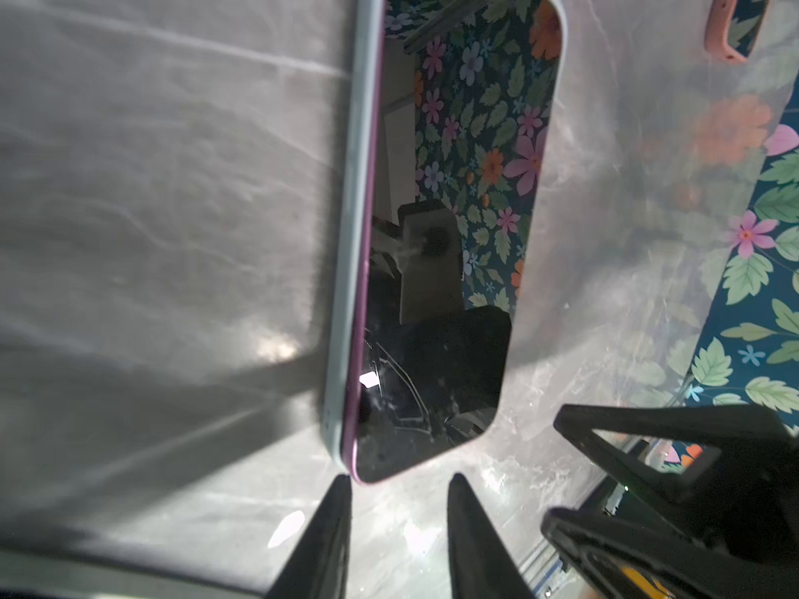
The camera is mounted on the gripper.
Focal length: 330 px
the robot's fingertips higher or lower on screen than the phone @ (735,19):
Lower.
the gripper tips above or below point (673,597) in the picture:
Above.
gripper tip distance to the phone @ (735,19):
32.9 centimetres.
